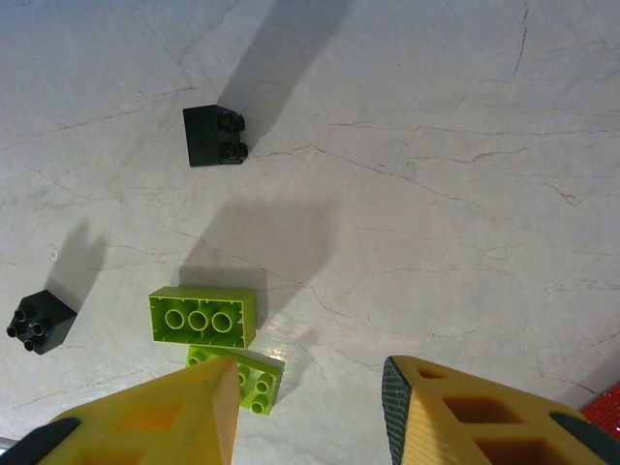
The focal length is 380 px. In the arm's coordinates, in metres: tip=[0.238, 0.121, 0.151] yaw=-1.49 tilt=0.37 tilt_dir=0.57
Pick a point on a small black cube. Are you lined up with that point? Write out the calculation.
Small black cube: at (214, 126)
Where the gripper would land: (352, 260)
Error right in the image ≈ -0.070 m
Error up in the image ≈ 0.078 m
Image right, in the arm's axes = (cos(yaw), sin(yaw)) = (cos(-1.49), sin(-1.49)) = (0.081, -0.997)
Image up, in the arm's axes = (-sin(yaw), cos(yaw)) = (0.997, 0.081)
Move = error right × image right + error up × image up = -0.070 × (0.081, -0.997) + 0.078 × (0.997, 0.081) = (0.072, 0.076) m
Goal = tip + move = (0.238, 0.121) + (0.072, 0.076) = (0.310, 0.197) m
Length of the move = √(0.072² + 0.076²) = 0.105 m
Lined up (within 0.02 m)? 0.105 ≥ 0.02, so no
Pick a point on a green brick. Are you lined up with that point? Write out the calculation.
Green brick: at (188, 315)
Where the gripper would land: (352, 260)
Error right in the image ≈ -0.100 m
Error up in the image ≈ -0.034 m
Image right, in the arm's axes = (cos(yaw), sin(yaw)) = (cos(-1.49), sin(-1.49)) = (0.081, -0.997)
Image up, in the arm's axes = (-sin(yaw), cos(yaw)) = (0.997, 0.081)
Move = error right × image right + error up × image up = -0.100 × (0.081, -0.997) + (-0.034) × (0.997, 0.081) = (-0.042, 0.097) m
Goal = tip + move = (0.238, 0.121) + (-0.042, 0.097) = (0.196, 0.218) m
Length of the move = √((-0.042)² + 0.097²) = 0.106 m
Lined up (within 0.02 m)? 0.106 ≥ 0.02, so no
